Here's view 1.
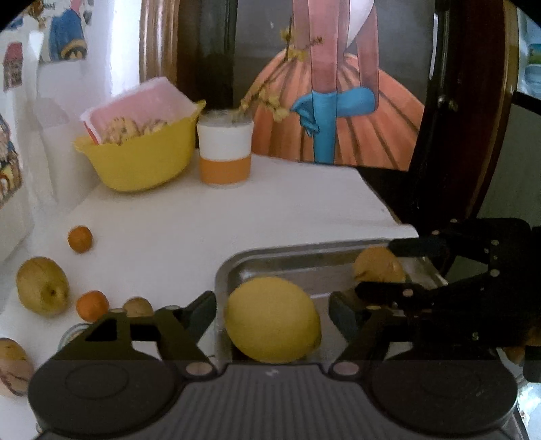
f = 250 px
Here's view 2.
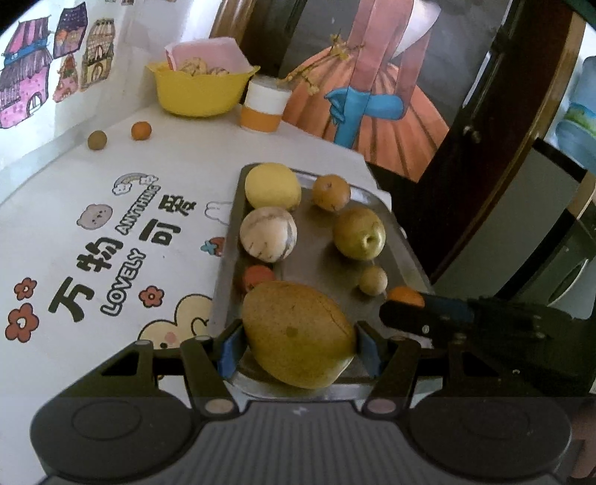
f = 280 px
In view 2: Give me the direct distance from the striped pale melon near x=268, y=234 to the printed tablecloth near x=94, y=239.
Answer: Just about 15.2 cm.
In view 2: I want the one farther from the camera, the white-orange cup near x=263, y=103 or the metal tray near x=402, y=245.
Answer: It would be the white-orange cup.
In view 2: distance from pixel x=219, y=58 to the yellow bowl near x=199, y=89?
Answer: Straight line: 9.6 cm.
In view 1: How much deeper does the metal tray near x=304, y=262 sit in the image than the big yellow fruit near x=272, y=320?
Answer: About 10.7 cm further away.
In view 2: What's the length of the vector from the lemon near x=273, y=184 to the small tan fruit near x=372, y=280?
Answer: Around 13.0 cm, point to point.
